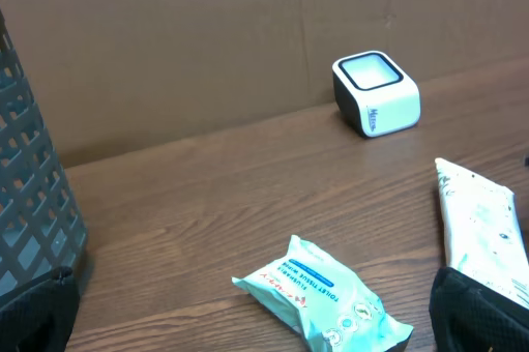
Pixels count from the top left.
In which direction and by how much should the end effector translate sideways to align with the cream Pantene tube? Answer in cm. Roughly is fine.
Right by 17 cm

Approach-axis distance from fingertips to the packet seen at [311, 290], please. Answer in cm. Roughly is fine.
11 cm

You're looking through the wrist camera. How would you move to aim straight at the packet seen at [311, 290]? Answer in cm. Roughly is fine.
Right by 5 cm; down by 12 cm

